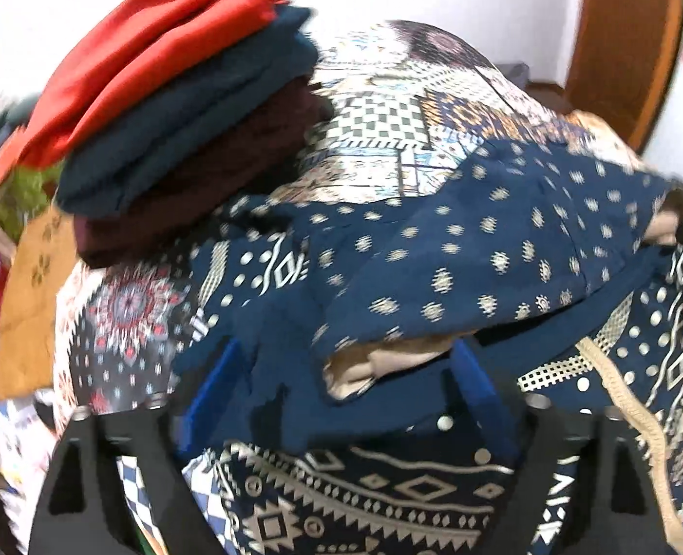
Could you tell me how far apart the spot at 207,321 and the spot at 371,312 really are (inches)? Round it. Digits only.
5
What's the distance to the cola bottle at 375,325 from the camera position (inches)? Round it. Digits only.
no cola bottle in this image
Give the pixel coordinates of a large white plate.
large white plate not found
Does the spot at 521,97 lie beyond 30 in of the camera?
nope
Locate a patterned bedspread and estimate the distance from the camera (inches).
396,110, 13 in
